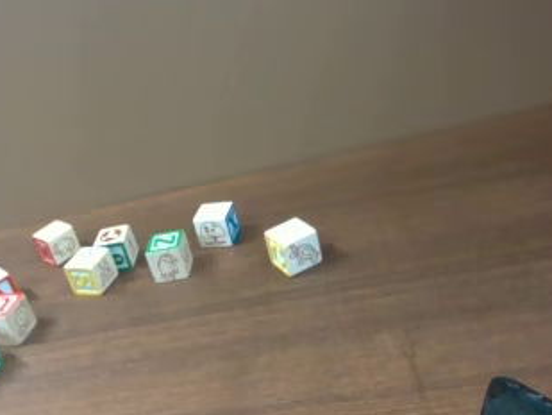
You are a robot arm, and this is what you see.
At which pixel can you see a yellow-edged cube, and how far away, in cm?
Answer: <293, 245>, 44.2 cm
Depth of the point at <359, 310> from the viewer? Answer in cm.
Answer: Roughly 40.0 cm
